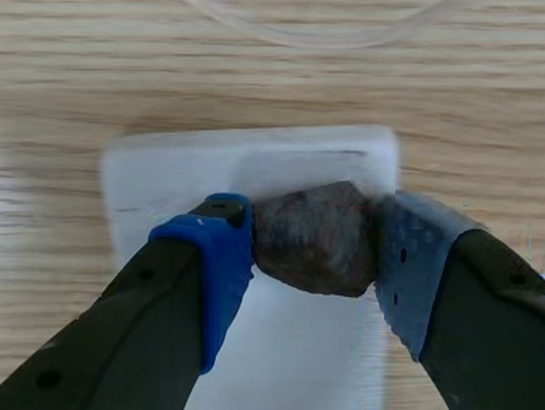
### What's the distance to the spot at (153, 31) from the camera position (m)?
I'd estimate 0.109 m.

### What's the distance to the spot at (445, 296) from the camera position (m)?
I'd estimate 0.104 m.

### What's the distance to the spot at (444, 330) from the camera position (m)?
I'd estimate 0.106 m.

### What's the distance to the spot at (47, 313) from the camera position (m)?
I'd estimate 0.137 m.

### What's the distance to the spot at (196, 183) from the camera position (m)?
I'd estimate 0.110 m.

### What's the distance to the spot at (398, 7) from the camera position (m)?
I'd estimate 0.110 m.

